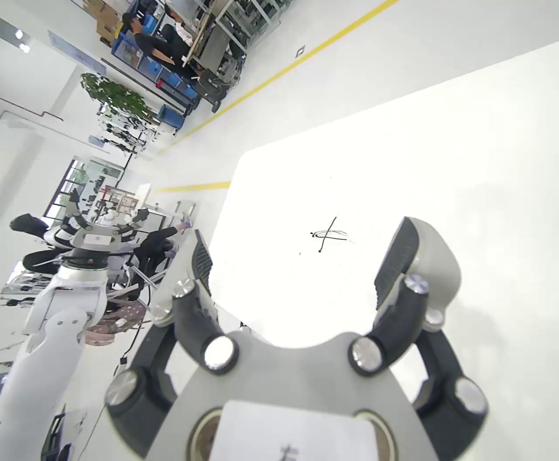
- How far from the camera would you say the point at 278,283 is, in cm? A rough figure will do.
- 50 cm
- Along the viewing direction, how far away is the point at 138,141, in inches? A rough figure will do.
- 214 in
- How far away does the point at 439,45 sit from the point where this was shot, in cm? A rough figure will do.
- 121 cm
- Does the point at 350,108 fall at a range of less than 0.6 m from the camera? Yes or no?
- No
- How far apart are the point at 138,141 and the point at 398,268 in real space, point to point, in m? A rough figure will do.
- 7.28 m
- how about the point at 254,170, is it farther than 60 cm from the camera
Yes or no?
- Yes
